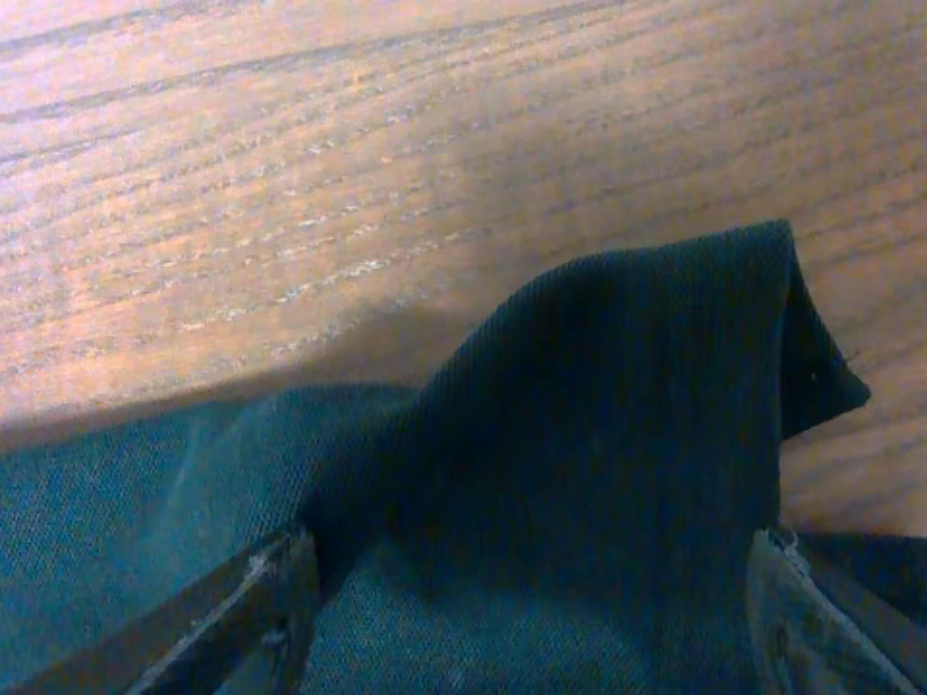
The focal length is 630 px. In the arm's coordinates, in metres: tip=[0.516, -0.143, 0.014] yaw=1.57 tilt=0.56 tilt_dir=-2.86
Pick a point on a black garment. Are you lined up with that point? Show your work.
Black garment: at (532, 500)
Spot straight below the gripper: (548, 550)
Error right in the picture ~ -0.003 m
Error up in the picture ~ 0.009 m
Picture right, in the arm's axes = (cos(yaw), sin(yaw)) = (cos(1.57), sin(1.57)) = (0.001, 1.000)
Picture up, in the arm's axes = (-sin(yaw), cos(yaw)) = (-1.000, 0.001)
Move = error right * picture right + error up * picture up = -0.003 * (0.001, 1.000) + 0.009 * (-1.000, 0.001) = (-0.009, -0.003) m
New position = tip + move = (0.516, -0.143) + (-0.009, -0.003) = (0.507, -0.146) m
Distance to move = sqrt((-0.009)**2 + (-0.003)**2) = 0.009 m
Lined up (within 0.02 m)? 0.009 < 0.02, so yes
